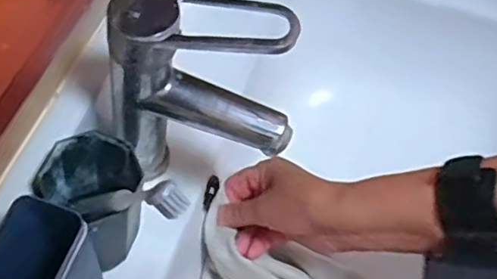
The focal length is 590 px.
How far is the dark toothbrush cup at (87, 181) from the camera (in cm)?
39.5
